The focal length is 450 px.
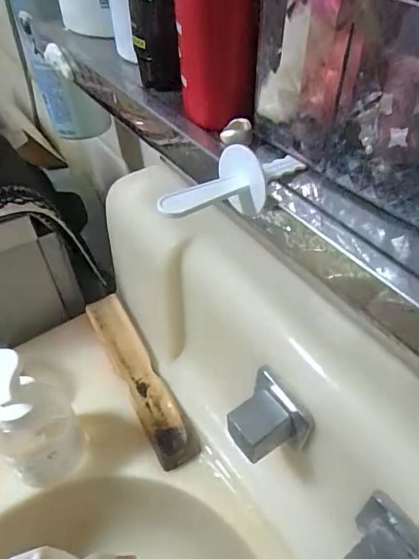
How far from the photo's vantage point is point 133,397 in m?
0.480

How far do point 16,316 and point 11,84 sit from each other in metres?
0.749

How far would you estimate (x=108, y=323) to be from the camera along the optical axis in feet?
1.739

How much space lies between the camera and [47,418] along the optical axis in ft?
1.572

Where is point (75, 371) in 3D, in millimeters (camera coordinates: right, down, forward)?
(-149, 104, 518)

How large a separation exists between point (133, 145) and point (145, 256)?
188 millimetres

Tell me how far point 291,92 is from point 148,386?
1.189 ft

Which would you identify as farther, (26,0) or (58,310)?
(58,310)

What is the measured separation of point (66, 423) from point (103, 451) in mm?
52

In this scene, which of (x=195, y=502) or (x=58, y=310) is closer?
(x=195, y=502)

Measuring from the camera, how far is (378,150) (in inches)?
6.55

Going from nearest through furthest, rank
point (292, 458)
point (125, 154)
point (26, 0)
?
1. point (292, 458)
2. point (26, 0)
3. point (125, 154)

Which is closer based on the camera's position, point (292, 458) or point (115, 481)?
point (292, 458)

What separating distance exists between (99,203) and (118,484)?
1.549ft

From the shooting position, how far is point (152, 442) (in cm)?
45.5

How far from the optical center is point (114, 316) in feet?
1.760

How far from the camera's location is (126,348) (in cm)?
51.2

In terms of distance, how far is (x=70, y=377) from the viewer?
51.8 cm

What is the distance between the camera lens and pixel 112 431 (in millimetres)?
466

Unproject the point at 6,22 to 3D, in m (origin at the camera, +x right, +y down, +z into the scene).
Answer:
(-0.396, -0.502, 0.918)

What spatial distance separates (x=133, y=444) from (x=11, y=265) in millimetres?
217

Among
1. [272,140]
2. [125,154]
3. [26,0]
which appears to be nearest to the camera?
[272,140]

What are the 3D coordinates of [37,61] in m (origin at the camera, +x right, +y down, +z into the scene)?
(-0.166, -0.211, 0.453)
